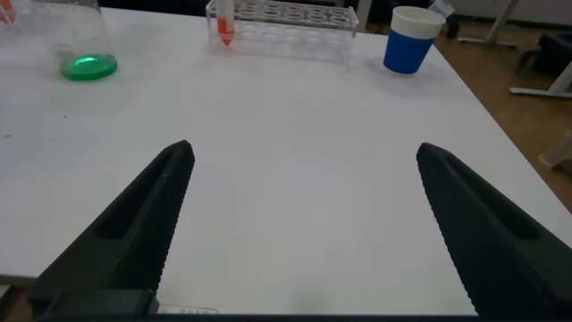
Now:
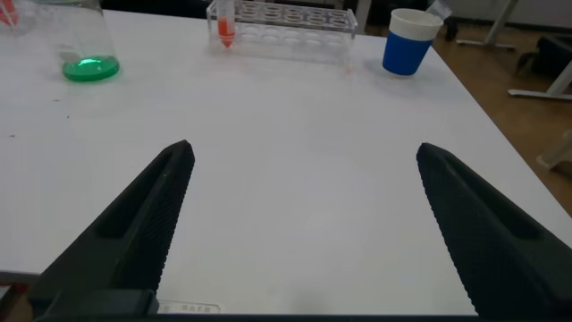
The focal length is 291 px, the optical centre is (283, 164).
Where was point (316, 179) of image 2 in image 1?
[317, 179]
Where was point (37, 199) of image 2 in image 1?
[33, 200]
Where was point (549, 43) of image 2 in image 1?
[550, 41]
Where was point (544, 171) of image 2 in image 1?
[546, 170]
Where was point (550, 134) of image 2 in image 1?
[551, 133]
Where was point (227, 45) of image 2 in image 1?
[227, 43]
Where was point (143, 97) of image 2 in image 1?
[141, 96]
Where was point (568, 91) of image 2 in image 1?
[569, 89]
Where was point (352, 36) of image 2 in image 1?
[353, 34]
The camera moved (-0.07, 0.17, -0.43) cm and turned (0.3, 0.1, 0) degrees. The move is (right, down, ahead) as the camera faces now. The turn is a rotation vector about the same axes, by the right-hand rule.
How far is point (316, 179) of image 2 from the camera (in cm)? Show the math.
Match in image 1: (317, 179)
Lens distortion: small
With the camera's turn undone = (317, 179) rotated by (-0.3, -0.1, 0) degrees = (316, 181)
Shift in y = 181 − 179 = 2 px, too small to triangulate
Estimated depth ≈ 30.6 cm
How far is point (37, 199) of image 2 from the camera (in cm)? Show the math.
Match in image 1: (33, 200)
Lens distortion: small
With the camera's turn undone = (33, 200) rotated by (-0.3, -0.1, 0) degrees = (32, 202)
Shift in x = 32 − 37 = -5 px, too small to triangulate
Estimated depth ≈ 25.8 cm
